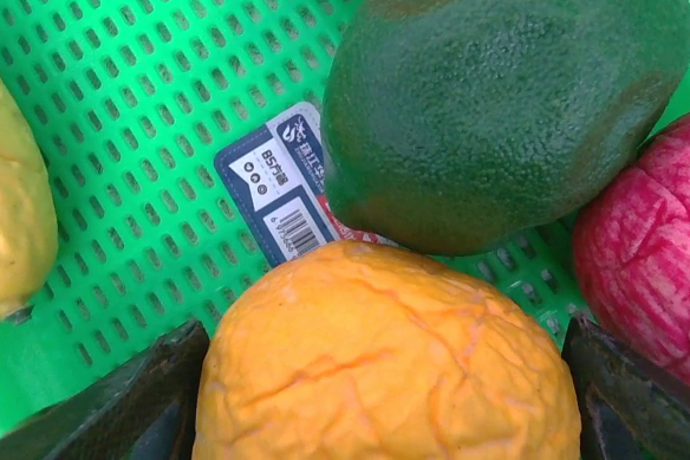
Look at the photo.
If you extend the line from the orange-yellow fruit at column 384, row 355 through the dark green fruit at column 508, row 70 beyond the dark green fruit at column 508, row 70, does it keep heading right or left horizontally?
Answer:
right
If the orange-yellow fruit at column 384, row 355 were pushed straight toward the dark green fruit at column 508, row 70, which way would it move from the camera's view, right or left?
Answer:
right
